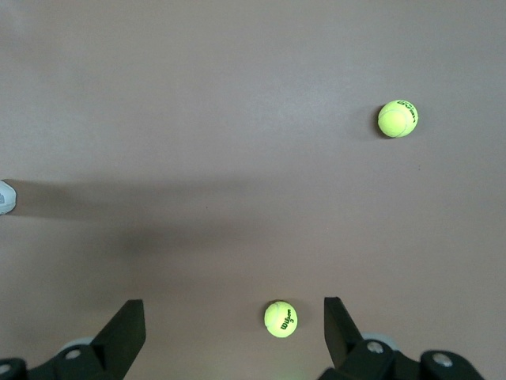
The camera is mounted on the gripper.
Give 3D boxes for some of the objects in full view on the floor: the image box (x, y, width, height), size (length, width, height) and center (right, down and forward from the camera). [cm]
yellow tennis ball: [378, 100, 40, 38]; [6.1, 5.9, 6.1]; [25.6, -12.9, 55.5] cm
yellow tennis ball: [264, 301, 33, 37]; [6.0, 5.9, 5.6]; [5.6, 26.2, 63.2] cm

